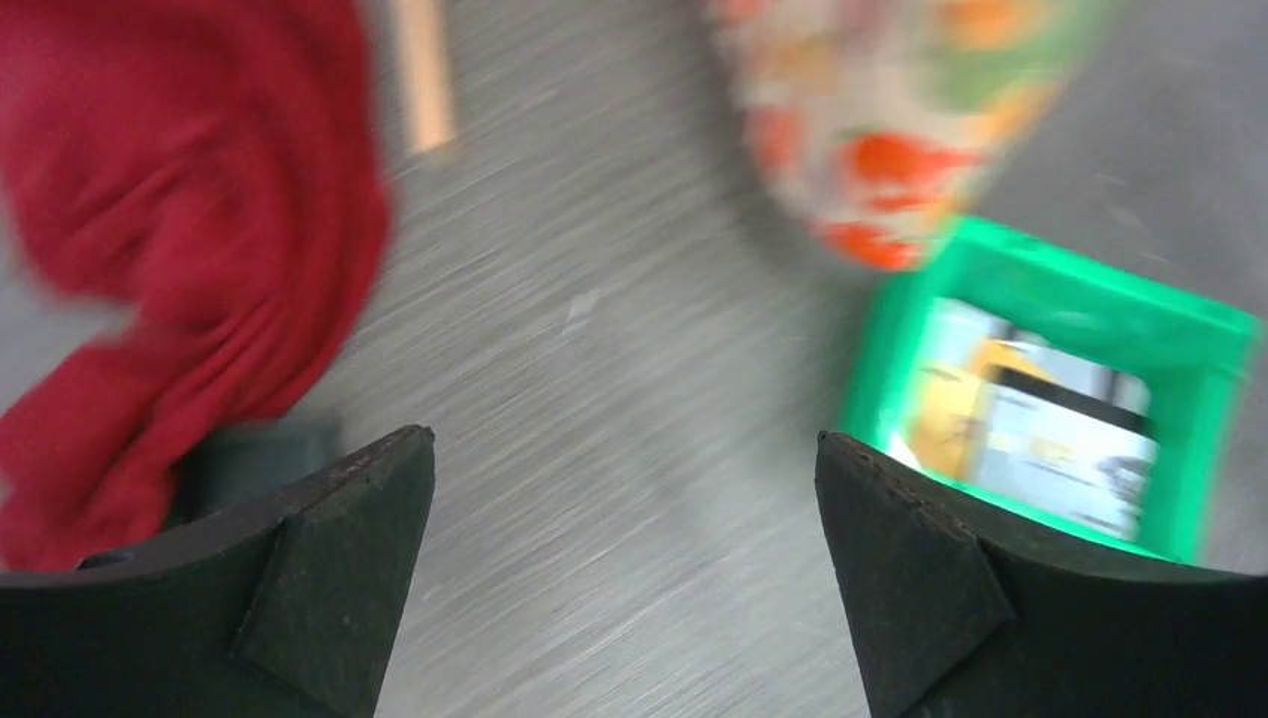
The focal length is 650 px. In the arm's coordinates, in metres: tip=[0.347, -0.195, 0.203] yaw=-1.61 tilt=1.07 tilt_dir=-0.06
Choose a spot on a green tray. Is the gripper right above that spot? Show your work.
Green tray: pixel (1164, 335)
Going straight down, the gripper lands at: (620, 468)
Gap right in the picture ≈ 0.249 m
Gap up in the picture ≈ 0.057 m
Picture right, in the arm's axes = (cos(yaw), sin(yaw)) = (cos(-1.61), sin(-1.61)) = (-0.039, -0.999)
Picture up, in the arm's axes = (-sin(yaw), cos(yaw)) = (0.999, -0.039)
Move = gap right × picture right + gap up × picture up = 0.249 × (-0.039, -0.999) + 0.057 × (0.999, -0.039) = (0.047, -0.251) m
New position = tip + move = (0.347, -0.195) + (0.047, -0.251) = (0.394, -0.446) m
Length of the move = √(0.047² + (-0.251)²) = 0.255 m
Lined up (within 0.02 m)? 0.255 ≥ 0.02, so no
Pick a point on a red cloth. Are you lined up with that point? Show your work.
Red cloth: pixel (192, 168)
Going straight down, the gripper lands at: (620, 468)
Gap right in the picture ≈ -0.198 m
Gap up in the picture ≈ 0.135 m
Picture right, in the arm's axes = (cos(yaw), sin(yaw)) = (cos(-1.61), sin(-1.61)) = (-0.039, -0.999)
Picture up, in the arm's axes = (-sin(yaw), cos(yaw)) = (0.999, -0.039)
Move = gap right × picture right + gap up × picture up = -0.198 × (-0.039, -0.999) + 0.135 × (0.999, -0.039) = (0.143, 0.193) m
New position = tip + move = (0.347, -0.195) + (0.143, 0.193) = (0.490, -0.002) m
Length of the move = √(0.143² + 0.193²) = 0.240 m
Lined up (within 0.02 m)? 0.240 ≥ 0.02, so no
